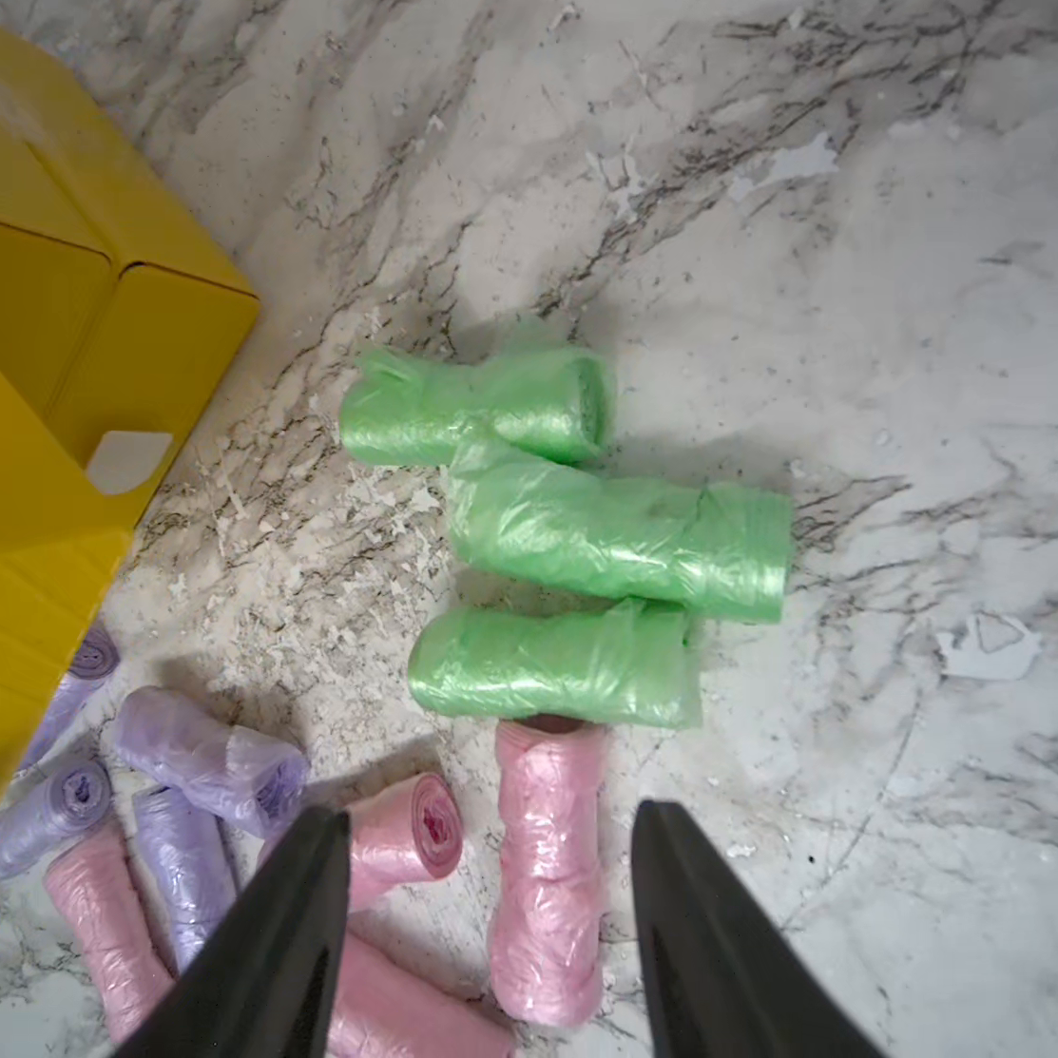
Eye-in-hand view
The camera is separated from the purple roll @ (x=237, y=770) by 28.8 cm.
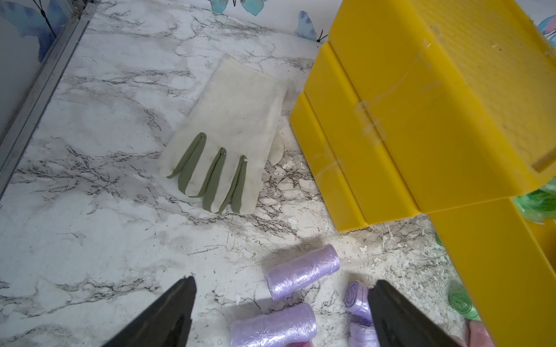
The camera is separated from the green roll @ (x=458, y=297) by 30.9 cm.
